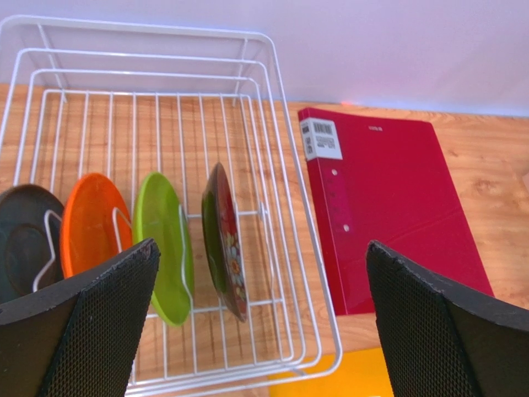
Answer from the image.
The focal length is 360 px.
Prompt: Relative to the gripper's fingertips, what are the x, y and z of the barcode label? Camera axes x right, y down, z forward; units cm.
Response: [9.0, -11.5, 39.3]

Prompt: How far is the red folder from the fingertips along the camera's axes (x right, y down, z forward)? Express x, y, z in cm as the signed offset from the fingertips to it.
Response: [19.1, 0.0, 36.8]

